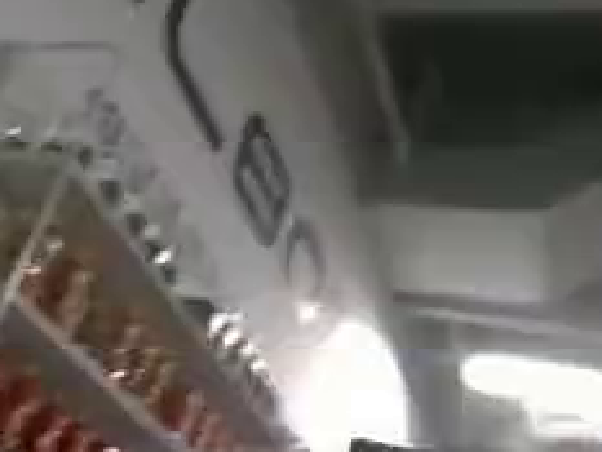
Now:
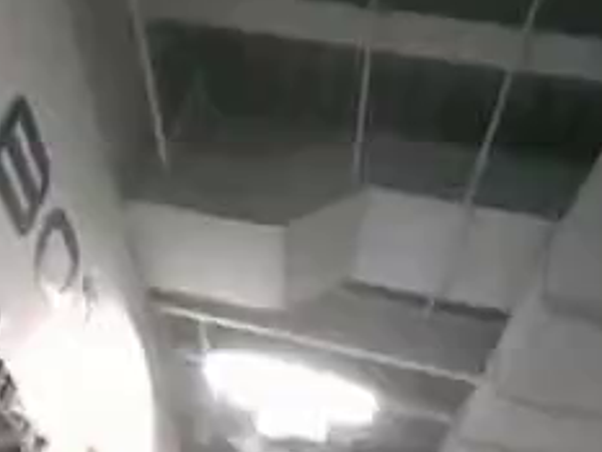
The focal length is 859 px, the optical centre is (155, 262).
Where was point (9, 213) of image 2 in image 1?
[254, 228]
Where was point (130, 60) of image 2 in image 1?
[359, 60]
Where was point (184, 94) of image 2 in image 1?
[418, 86]
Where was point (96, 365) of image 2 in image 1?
[351, 373]
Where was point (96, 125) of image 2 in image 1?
[332, 130]
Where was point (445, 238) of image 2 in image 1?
out of view
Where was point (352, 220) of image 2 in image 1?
out of view
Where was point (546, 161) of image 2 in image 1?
out of view
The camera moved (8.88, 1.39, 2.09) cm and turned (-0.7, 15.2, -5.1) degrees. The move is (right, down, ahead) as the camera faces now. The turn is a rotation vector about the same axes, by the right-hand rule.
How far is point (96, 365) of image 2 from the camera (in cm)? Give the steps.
Match in image 1: (351, 373)
Lens distortion: small
Corrected for the turn = (351, 373) rotated by (0.7, -15.2, 5.1) degrees = (110, 366)
Disparity in x = 110 - 96 = 14 px
Pixels from centre = 110 - 155 = -45 px
Depth = (focal length * move right - pixels from centre * move ahead) / disparity = (859 * 8.88 - (-45) * 2.09) / 14 = (7627.92 - (-94.05)) / 14 = 7721.97 / 14 = 551.6 cm
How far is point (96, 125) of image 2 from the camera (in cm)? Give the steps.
Match in image 1: (332, 130)
Lens distortion: small
Corrected for the turn = (332, 130) rotated by (0.7, -15.2, 5.1) degrees = (113, 128)
Disparity in x = 113 - 96 = 17 px
Pixels from centre = 113 - 155 = -42 px
Depth = (focal length * move right - pixels from centre * move ahead) / disparity = (859 * 8.88 - (-42) * 2.09) / 17 = (7627.92 - (-87.78)) / 17 = 7715.7 / 17 = 453.9 cm
